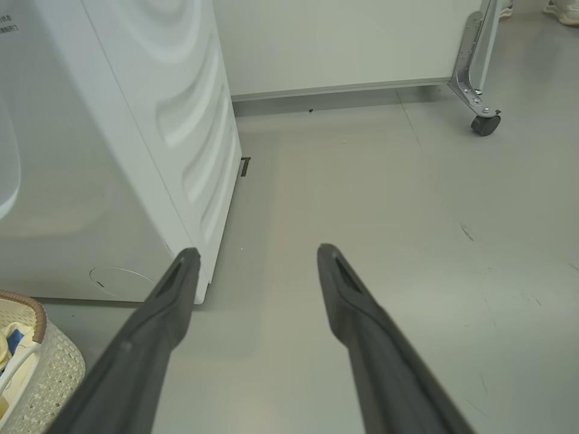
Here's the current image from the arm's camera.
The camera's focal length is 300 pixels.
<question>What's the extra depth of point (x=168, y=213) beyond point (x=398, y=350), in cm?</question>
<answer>Subtracting the depth of point (x=398, y=350) from that of point (x=168, y=213) gives 27.3 cm.</answer>
